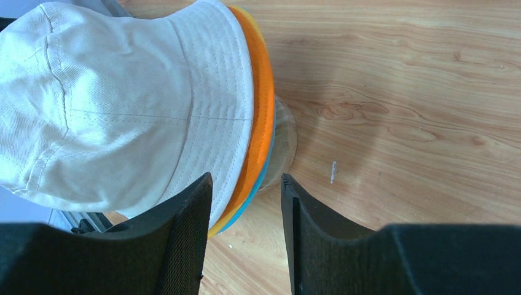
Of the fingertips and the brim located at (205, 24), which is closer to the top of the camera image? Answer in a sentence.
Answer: The brim located at (205, 24) is closer to the top edge than the fingertips.
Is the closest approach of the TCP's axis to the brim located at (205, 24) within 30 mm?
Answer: No.
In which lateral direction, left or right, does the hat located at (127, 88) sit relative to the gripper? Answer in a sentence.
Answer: For the hat located at (127, 88), it's left.
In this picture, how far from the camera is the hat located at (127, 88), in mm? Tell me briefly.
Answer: Roughly 165 mm from the viewpoint.
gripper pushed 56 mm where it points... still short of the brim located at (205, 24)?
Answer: Yes.
